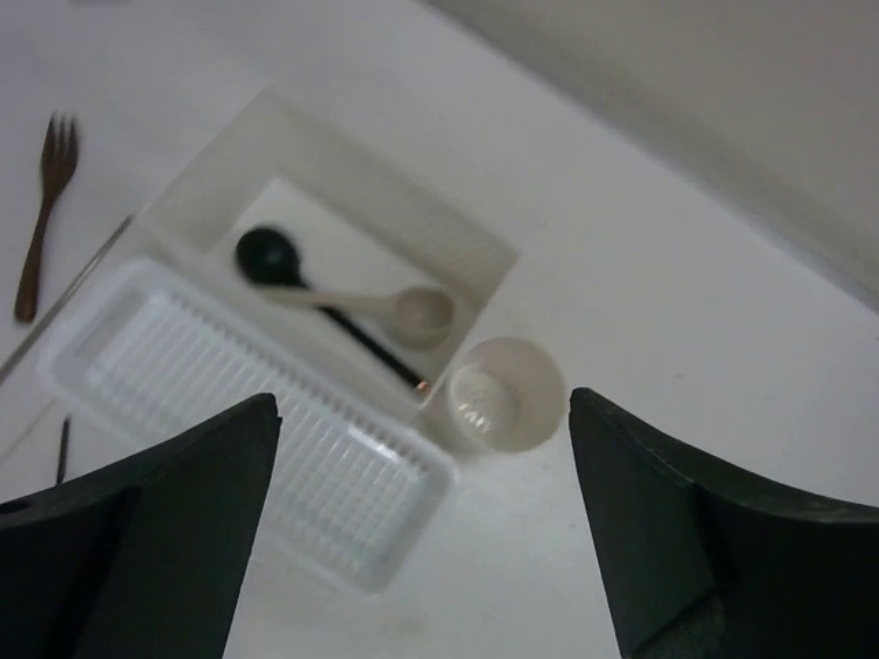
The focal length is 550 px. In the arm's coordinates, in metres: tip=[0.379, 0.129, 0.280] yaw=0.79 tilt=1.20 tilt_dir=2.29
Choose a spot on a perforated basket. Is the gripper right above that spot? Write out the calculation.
Perforated basket: at (337, 460)
Where the gripper would land: (374, 469)
Gap right in the picture ≈ -0.026 m
Gap up in the picture ≈ 0.005 m
Picture right, in the arm's axes = (cos(yaw), sin(yaw)) = (cos(0.79), sin(0.79)) = (0.704, 0.710)
Picture up, in the arm's axes = (-sin(yaw), cos(yaw)) = (-0.710, 0.704)
Move = gap right × picture right + gap up × picture up = -0.026 × (0.704, 0.710) + 0.005 × (-0.710, 0.704) = (-0.022, -0.015) m
Target = tip + move = (0.379, 0.129) + (-0.022, -0.015) = (0.357, 0.114) m
Distance to move = √((-0.022)² + (-0.015)²) = 0.027 m
Lined up (within 0.02 m)? 0.027 ≥ 0.02, so no
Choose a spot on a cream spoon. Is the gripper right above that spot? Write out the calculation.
Cream spoon: at (371, 298)
Where the gripper would land: (374, 469)
Gap right in the picture ≈ -0.006 m
Gap up in the picture ≈ 0.127 m
Picture right, in the arm's axes = (cos(yaw), sin(yaw)) = (cos(0.79), sin(0.79)) = (0.704, 0.710)
Picture up, in the arm's axes = (-sin(yaw), cos(yaw)) = (-0.710, 0.704)
Move = gap right × picture right + gap up × picture up = -0.006 × (0.704, 0.710) + 0.127 × (-0.710, 0.704) = (-0.094, 0.085) m
Target = tip + move = (0.379, 0.129) + (-0.094, 0.085) = (0.285, 0.214) m
Distance to move = √((-0.094)² + 0.085²) = 0.127 m
Lined up (within 0.02 m)? 0.127 ≥ 0.02, so no
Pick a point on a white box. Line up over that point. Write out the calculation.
White box: at (412, 227)
Where the gripper would land: (374, 469)
Gap right in the picture ≈ 0.020 m
Gap up in the picture ≈ 0.166 m
Picture right, in the arm's axes = (cos(yaw), sin(yaw)) = (cos(0.79), sin(0.79)) = (0.704, 0.710)
Picture up, in the arm's axes = (-sin(yaw), cos(yaw)) = (-0.710, 0.704)
Move = gap right × picture right + gap up × picture up = 0.020 × (0.704, 0.710) + 0.166 × (-0.710, 0.704) = (-0.104, 0.131) m
Target = tip + move = (0.379, 0.129) + (-0.104, 0.131) = (0.275, 0.260) m
Distance to move = √((-0.104)² + 0.131²) = 0.167 m
Lined up before the move (within 0.02 m)? 0.167 ≥ 0.02, so no
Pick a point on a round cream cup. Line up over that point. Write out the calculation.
Round cream cup: at (508, 394)
Where the gripper would land: (374, 469)
Gap right in the picture ≈ 0.100 m
Gap up in the picture ≈ 0.055 m
Picture right, in the arm's axes = (cos(yaw), sin(yaw)) = (cos(0.79), sin(0.79)) = (0.704, 0.710)
Picture up, in the arm's axes = (-sin(yaw), cos(yaw)) = (-0.710, 0.704)
Move = gap right × picture right + gap up × picture up = 0.100 × (0.704, 0.710) + 0.055 × (-0.710, 0.704) = (0.031, 0.110) m
Target = tip + move = (0.379, 0.129) + (0.031, 0.110) = (0.410, 0.239) m
Distance to move = √(0.031² + 0.110²) = 0.114 m
Lined up before the move (within 0.02 m)? 0.114 ≥ 0.02, so no
